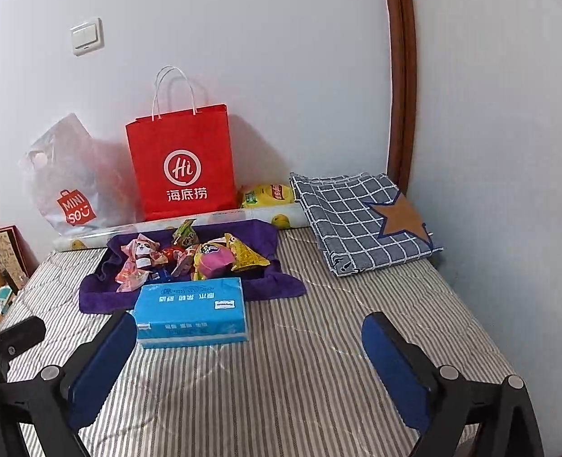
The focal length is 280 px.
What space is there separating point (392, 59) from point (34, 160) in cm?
92.5

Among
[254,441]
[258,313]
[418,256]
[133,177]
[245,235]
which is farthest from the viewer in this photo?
[133,177]

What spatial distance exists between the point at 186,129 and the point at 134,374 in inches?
18.53

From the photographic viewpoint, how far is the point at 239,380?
0.309 metres

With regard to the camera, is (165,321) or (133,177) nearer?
(165,321)

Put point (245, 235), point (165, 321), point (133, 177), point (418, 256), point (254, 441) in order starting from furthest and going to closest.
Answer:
point (133, 177)
point (245, 235)
point (418, 256)
point (165, 321)
point (254, 441)

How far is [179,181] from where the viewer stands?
593mm

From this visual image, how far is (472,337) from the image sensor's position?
1.125 ft

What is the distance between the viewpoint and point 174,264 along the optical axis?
1.628 ft

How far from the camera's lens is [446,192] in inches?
23.00

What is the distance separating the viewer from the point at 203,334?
1.116ft

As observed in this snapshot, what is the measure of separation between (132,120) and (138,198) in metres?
0.206

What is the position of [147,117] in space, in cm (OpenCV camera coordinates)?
(-31.8, -27.7, 58.5)

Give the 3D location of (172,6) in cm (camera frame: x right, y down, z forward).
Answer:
(-23.5, -53.0, 46.0)

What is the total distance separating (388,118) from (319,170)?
0.258 metres

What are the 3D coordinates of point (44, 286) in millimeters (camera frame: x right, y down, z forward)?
(-513, 126, 436)

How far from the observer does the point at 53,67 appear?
0.446 m

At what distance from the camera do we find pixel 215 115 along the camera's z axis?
52.5 centimetres

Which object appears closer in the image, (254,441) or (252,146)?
(254,441)

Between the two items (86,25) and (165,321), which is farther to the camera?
(86,25)

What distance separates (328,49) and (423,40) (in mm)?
253

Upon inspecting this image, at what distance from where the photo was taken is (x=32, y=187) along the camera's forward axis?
1.544ft

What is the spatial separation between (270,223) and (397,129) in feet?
1.481
